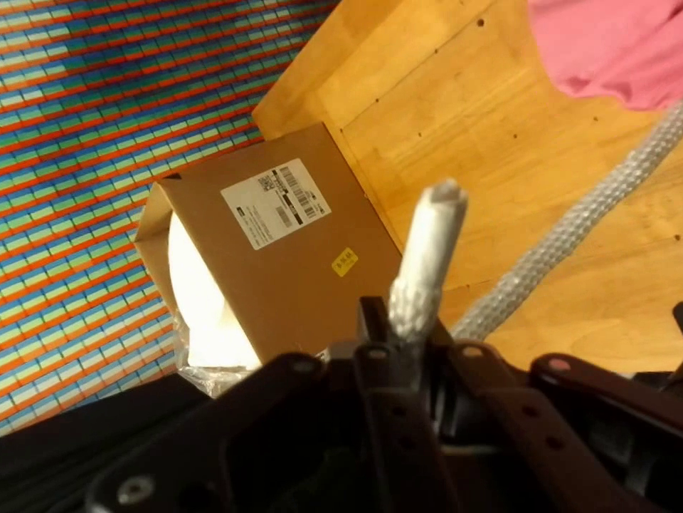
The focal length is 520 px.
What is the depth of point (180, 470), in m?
0.088
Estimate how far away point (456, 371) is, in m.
0.125
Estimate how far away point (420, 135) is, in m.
0.730
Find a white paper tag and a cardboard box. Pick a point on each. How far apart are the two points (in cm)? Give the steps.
White paper tag: pixel (277, 201), depth ≈ 78.7 cm
Cardboard box: pixel (296, 269), depth ≈ 76.4 cm
Difference across the image ≈ 10.5 cm
Depth difference = 78.7 − 76.4 = 2.3 cm
Total distance = √(difference across the image² + depth difference²) = √(10.5² + 2.3²) = 10.7 cm
